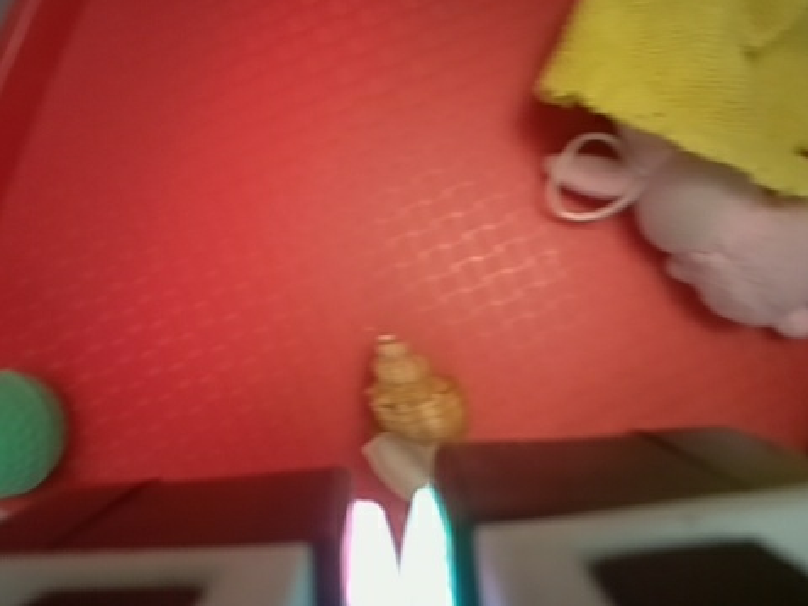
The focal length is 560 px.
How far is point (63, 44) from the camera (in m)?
0.195
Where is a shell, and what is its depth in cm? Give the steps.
Location: (419, 405)
Endpoints: (372, 370), (460, 436)
Span in pixels = √((460 - 372)² + (436 - 370)²) = 110 px
Real span ≈ 3.3 cm
Distance = focal length · real span / span in pixels = 560 · 3.3 / 110 = 16.8 cm
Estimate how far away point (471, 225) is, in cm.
19.5
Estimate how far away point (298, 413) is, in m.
0.194
